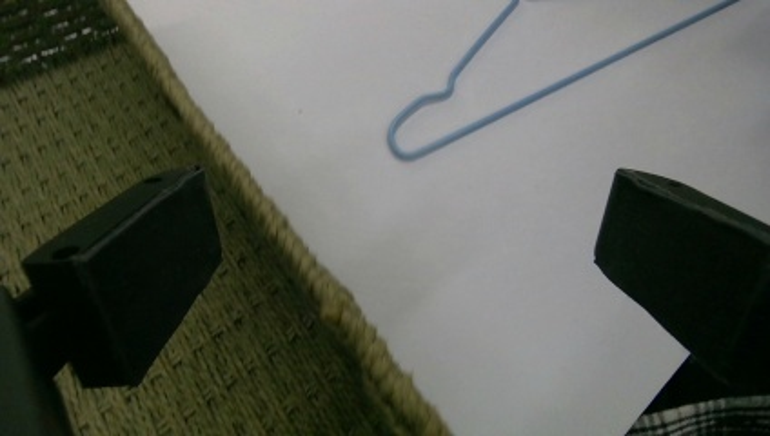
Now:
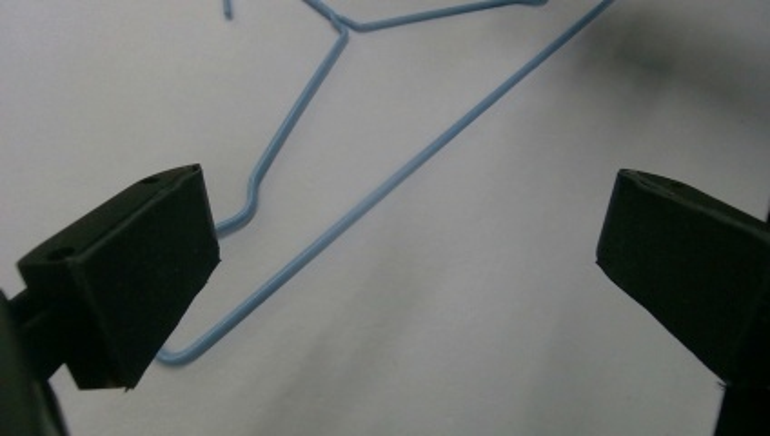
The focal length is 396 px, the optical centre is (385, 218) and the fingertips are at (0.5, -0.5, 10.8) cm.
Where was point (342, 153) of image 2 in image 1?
[510, 70]
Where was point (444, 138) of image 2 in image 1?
[583, 73]
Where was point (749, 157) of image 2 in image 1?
out of view
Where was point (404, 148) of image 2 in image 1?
[553, 74]
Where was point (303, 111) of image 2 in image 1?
[485, 41]
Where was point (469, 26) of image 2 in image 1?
[611, 3]
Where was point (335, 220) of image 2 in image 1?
[503, 107]
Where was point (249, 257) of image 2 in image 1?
[448, 115]
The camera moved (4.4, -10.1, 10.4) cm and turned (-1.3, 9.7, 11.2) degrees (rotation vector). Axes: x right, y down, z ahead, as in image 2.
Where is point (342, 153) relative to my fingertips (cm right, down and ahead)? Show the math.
In image 1: (510, 70)
Lens distortion: small
With the camera's turn undone = (510, 70) rotated by (1.3, -9.7, -11.2) degrees = (410, 50)
Shift in y = 50 − 153 = -103 px
Pixels from centre = 50 − 218 = -168 px
Depth = (focal length × move down − pixels from centre × move ahead) / shift = (396 × (-10.1) − (-168) × 10.4) / (-103) = (-3999.6 − (-1747.2)) / (-103) = -2252.4 / (-103) = 21.9 cm
Right of the camera = (x − centre x) × depth / focal length = (342 − 385) × 21.9 / 396 = -2.4 cm
Down from the camera = (y − centre y) × depth / focal length = (153 − 218) × 21.9 / 396 = -3.6 cm
Offset = (right, down, depth) − fingertips = (-2.4, -3.6, 21.9) − (0.5, -0.5, 10.8) = (-2.9, -3.1, 11.1) cm
If I closed now, would that point be between the fingertips? no
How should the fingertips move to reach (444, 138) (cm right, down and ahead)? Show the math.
In image 1: (583, 73)
Lens distortion: small
With the camera's turn undone = (583, 73) rotated by (1.3, -9.7, -11.2) degrees = (477, 44)
Shift in y = 44 − 138 = -94 px
Pixels from centre = 44 − 218 = -174 px
Depth = (focal length × move down − pixels from centre × move ahead) / shift = (396 × (-10.1) − (-174) × 10.4) / (-94) = (-3999.6 − (-1809.6)) / (-94) = -2190 / (-94) = 23.3 cm
Right of the camera = (x − centre x) × depth / focal length = (444 − 385) × 23.3 / 396 = 3.5 cm
Down from the camera = (y − centre y) × depth / focal length = (138 − 218) × 23.3 / 396 = -4.7 cm
Offset = (right, down, depth) − fingertips = (3.5, -4.7, 23.3) − (0.5, -0.5, 10.8) = (3.0, -4.2, 12.5) cm
If I closed now, would that point be between the fingertips? no
